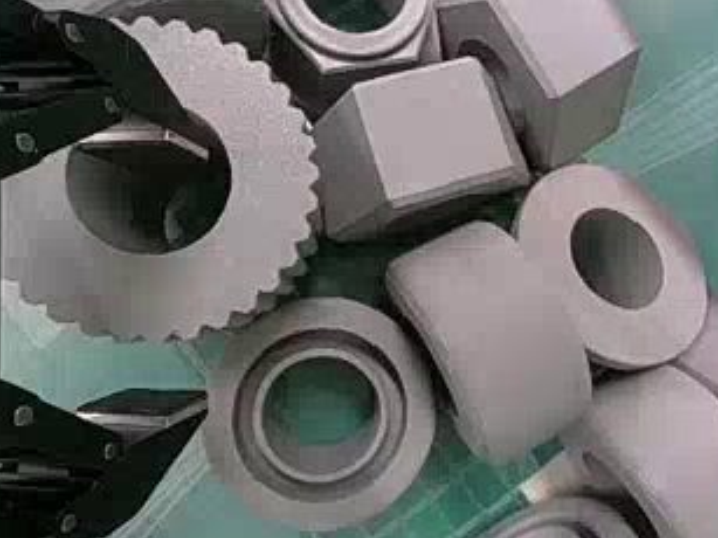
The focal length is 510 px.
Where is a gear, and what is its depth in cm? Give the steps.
Location: (141, 281)
Edges: (82, 326), (268, 71)
Size in pixels = sqrt((268 - 82)**2 + (326 - 71)**2) = 316 px
True size ~ 10.5 cm
Distance from the camera = focal length * true size / size in pixels = 510 * 10.5 / 316 = 16.9 cm
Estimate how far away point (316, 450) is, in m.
0.256
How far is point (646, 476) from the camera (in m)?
0.198
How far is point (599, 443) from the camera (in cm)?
21.5
